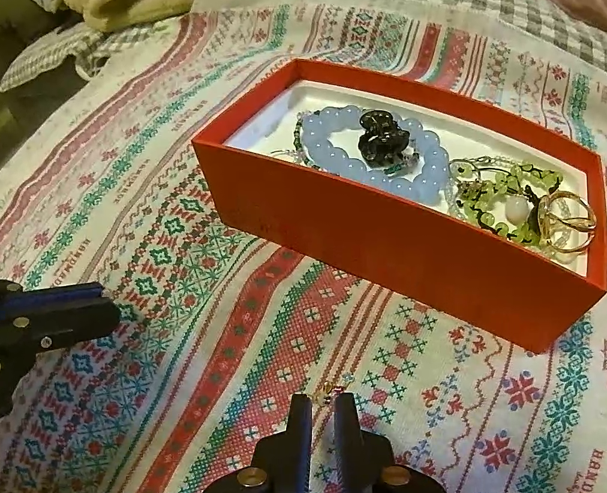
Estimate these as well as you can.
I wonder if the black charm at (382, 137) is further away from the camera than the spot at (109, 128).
No.
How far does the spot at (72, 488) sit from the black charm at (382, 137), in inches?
8.4 inches.
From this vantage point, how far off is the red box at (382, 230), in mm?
139 millimetres.
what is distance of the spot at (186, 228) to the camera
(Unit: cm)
19.6 centimetres.
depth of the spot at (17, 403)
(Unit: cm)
14.5 centimetres.
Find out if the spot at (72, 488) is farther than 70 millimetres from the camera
Yes.
